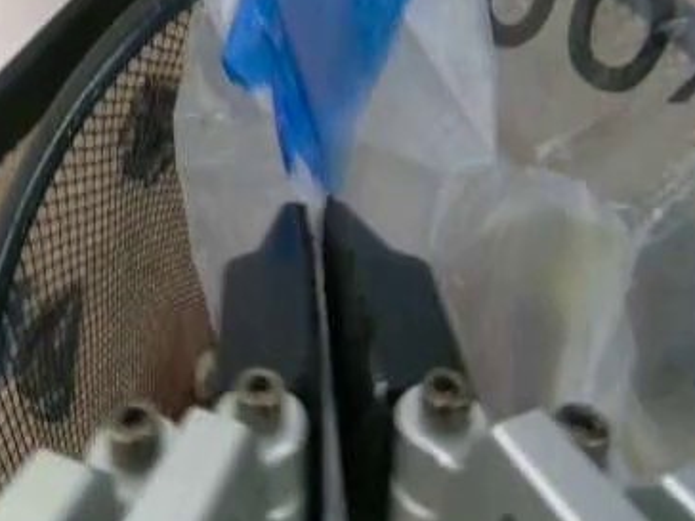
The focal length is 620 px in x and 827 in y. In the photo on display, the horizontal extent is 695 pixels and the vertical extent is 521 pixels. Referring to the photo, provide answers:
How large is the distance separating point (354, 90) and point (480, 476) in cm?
8.4

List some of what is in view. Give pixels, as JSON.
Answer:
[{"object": "garbage bag", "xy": [516, 218]}]

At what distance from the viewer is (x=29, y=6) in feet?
1.233

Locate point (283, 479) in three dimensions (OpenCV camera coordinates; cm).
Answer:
(-0.9, 2.3, 8.5)

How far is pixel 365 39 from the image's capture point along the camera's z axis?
0.485 ft

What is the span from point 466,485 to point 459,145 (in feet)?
0.303

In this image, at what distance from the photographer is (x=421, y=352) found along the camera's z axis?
0.328 feet

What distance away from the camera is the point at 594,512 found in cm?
7.1

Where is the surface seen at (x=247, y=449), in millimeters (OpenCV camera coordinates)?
(-13, 18, 77)

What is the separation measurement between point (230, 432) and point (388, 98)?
0.314 feet

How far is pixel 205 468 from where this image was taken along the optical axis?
7.2cm

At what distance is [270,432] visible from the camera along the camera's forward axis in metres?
0.087

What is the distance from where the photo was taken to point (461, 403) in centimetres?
8.9

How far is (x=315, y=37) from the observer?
14.2 cm

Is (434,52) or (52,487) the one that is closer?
(52,487)

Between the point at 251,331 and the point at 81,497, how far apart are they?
0.037 m
